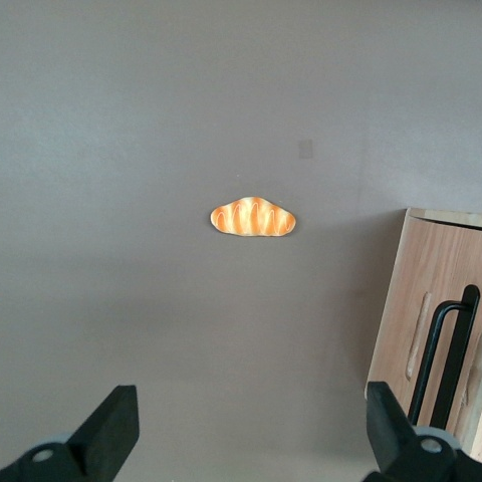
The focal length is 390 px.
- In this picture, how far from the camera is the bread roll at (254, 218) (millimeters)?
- roughly 611 mm
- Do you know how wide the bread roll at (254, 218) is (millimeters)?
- roughly 62 mm
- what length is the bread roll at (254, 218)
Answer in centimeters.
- roughly 13.4 cm
